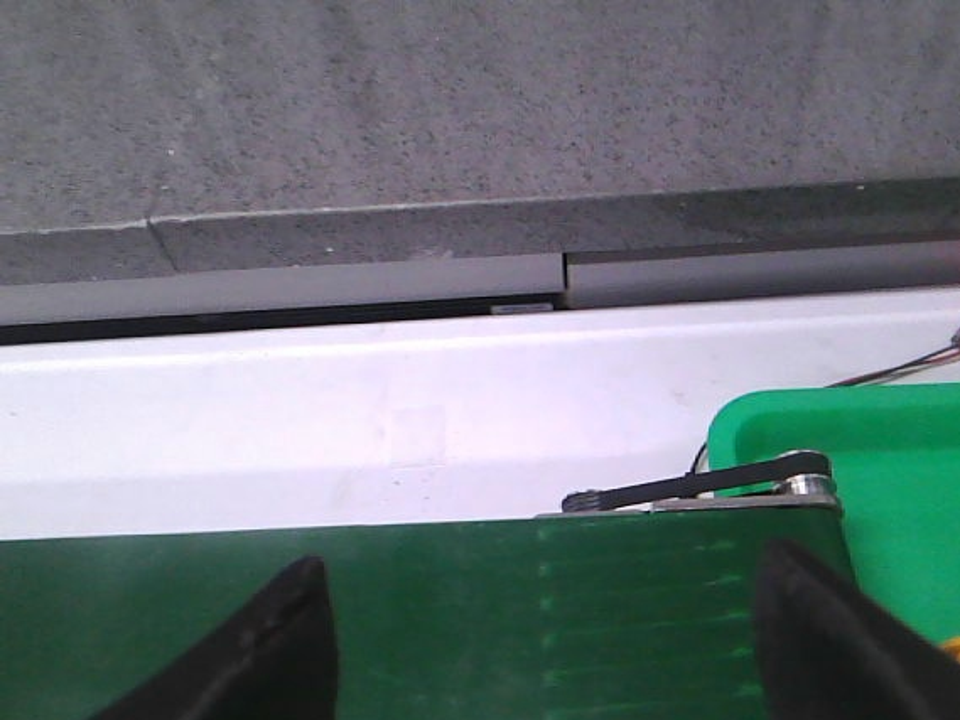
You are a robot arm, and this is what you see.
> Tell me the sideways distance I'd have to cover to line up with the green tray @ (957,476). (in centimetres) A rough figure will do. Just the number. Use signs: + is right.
21
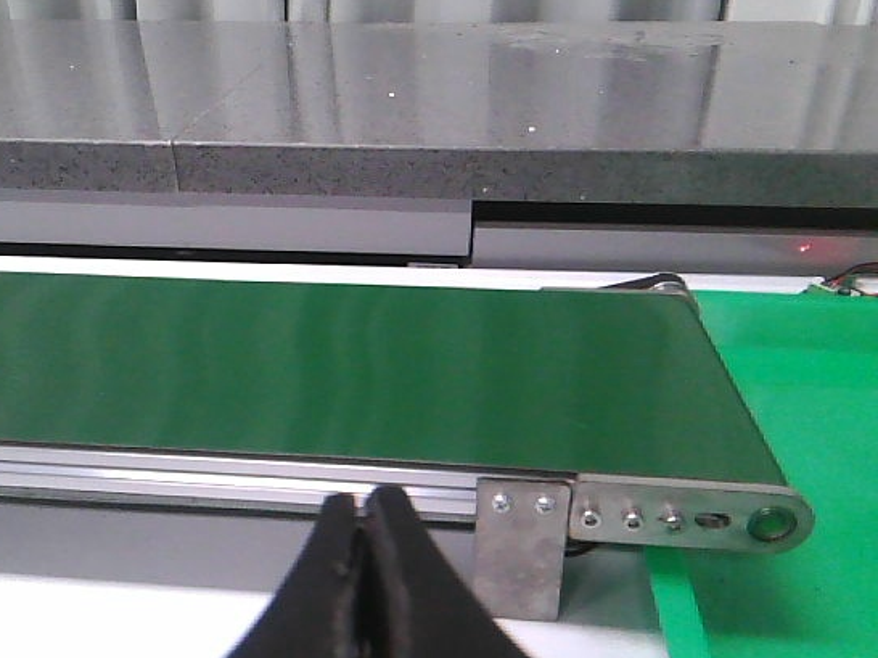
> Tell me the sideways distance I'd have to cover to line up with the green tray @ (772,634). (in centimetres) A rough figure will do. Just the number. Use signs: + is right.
15
